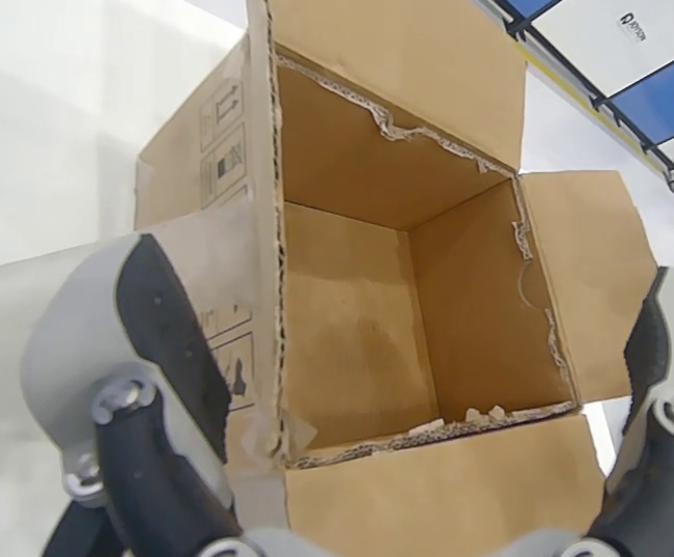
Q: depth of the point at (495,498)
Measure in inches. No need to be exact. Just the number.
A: 11
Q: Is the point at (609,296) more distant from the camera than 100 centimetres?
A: No.
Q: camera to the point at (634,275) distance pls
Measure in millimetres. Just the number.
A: 478
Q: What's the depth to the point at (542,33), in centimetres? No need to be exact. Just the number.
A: 304
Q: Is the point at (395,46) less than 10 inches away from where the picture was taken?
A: No.
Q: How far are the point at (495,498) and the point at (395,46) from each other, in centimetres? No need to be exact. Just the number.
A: 31
